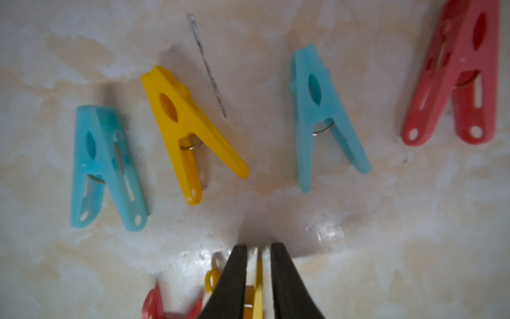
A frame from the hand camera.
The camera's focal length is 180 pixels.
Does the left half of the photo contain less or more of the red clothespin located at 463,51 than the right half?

less

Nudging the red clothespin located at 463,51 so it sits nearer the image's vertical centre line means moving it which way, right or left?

left

